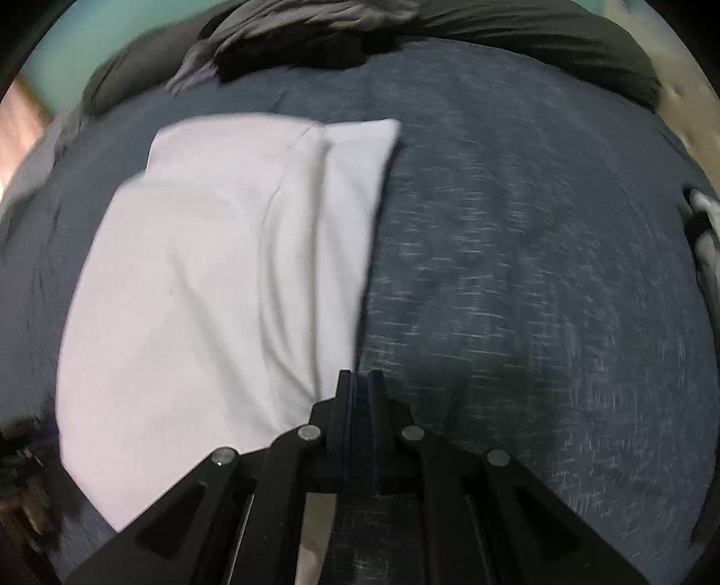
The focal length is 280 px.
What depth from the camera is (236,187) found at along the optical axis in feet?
0.560

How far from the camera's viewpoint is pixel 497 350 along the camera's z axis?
0.121m

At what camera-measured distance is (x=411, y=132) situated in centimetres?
19.6

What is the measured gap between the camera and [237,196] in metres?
0.167

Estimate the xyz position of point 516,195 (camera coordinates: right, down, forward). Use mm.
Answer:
(112, -79, 160)

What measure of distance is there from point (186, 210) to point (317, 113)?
15.7 centimetres

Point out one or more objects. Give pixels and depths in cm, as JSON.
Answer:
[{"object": "bedspread", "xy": [517, 269], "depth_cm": 13.7}, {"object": "white garment", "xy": [202, 279], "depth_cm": 14.5}]

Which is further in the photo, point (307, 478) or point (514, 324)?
point (514, 324)

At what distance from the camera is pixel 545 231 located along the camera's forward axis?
0.146 metres

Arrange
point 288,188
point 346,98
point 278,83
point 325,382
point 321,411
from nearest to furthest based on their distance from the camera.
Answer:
1. point 321,411
2. point 325,382
3. point 288,188
4. point 346,98
5. point 278,83

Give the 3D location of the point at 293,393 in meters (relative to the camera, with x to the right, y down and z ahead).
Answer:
(-0.029, 0.038, 0.116)

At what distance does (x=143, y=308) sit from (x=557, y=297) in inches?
10.14

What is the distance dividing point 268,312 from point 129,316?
0.116 metres

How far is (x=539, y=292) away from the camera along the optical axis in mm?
130

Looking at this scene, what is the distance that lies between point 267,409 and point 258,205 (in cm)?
12.2

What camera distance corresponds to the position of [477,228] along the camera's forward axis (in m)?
0.150

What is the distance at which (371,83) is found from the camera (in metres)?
0.253

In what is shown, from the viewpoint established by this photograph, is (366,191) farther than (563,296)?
Yes
